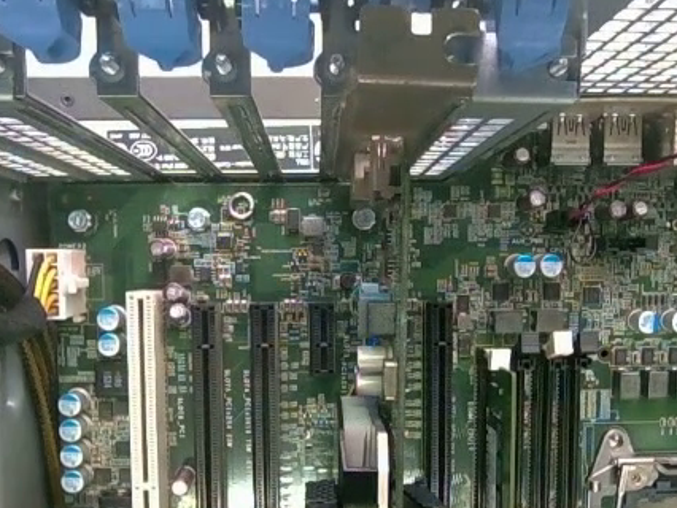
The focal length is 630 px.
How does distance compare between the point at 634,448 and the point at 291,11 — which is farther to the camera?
the point at 634,448

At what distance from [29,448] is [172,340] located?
0.201 feet

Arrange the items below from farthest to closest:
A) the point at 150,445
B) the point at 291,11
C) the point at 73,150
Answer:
the point at 150,445 → the point at 73,150 → the point at 291,11

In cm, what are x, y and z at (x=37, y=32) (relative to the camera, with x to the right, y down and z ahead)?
(-4.9, -3.6, 10.4)

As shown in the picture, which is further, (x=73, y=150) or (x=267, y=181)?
(x=267, y=181)

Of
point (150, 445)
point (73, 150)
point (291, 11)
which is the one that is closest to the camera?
point (291, 11)

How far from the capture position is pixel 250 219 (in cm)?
22.4

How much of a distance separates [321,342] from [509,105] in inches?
4.85

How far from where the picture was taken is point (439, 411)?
22.2 cm

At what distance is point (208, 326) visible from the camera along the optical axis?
0.724 feet

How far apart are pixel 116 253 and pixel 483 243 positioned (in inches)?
5.16

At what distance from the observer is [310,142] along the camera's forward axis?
17.3 centimetres

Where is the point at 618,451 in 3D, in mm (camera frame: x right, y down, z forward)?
(104, 73, 225)

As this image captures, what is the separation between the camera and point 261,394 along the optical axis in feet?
0.728

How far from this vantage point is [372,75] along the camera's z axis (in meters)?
0.107

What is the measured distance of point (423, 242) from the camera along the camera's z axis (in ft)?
0.743

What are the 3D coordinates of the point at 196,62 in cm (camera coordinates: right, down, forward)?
(-2.5, -3.3, 11.3)

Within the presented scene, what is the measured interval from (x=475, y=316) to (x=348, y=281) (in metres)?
0.048

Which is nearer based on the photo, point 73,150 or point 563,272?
point 73,150

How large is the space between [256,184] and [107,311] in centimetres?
6.9

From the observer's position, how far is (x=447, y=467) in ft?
0.726

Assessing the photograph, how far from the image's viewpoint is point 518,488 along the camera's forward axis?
223 mm

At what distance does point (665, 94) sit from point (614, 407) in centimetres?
11.0
